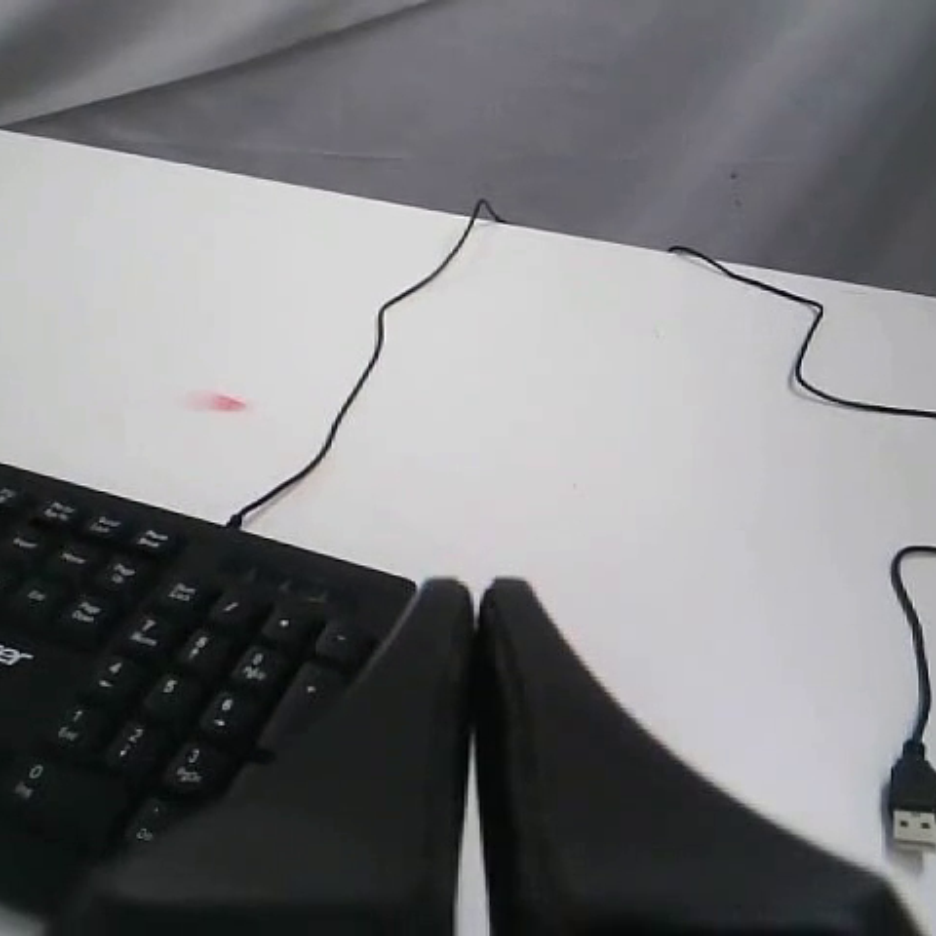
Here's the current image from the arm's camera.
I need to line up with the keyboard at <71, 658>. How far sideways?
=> 4.8 in left
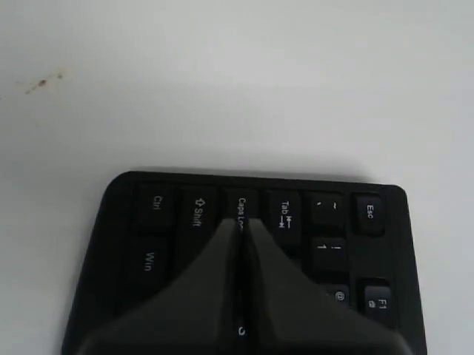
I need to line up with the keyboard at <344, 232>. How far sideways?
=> 1.8 in right
